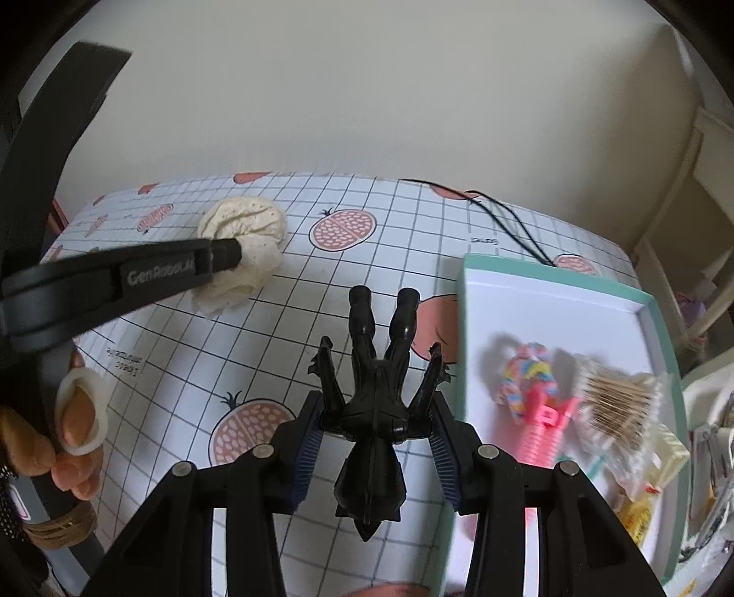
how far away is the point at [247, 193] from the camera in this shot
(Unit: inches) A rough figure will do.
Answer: 13in
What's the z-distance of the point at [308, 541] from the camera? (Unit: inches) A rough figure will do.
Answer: 5in
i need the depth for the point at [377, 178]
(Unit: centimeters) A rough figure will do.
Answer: 33cm
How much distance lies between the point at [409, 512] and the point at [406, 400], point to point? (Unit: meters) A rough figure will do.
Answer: 0.07m
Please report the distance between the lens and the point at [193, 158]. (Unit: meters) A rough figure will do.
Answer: 0.40m
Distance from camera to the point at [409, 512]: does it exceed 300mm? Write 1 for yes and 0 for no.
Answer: 0
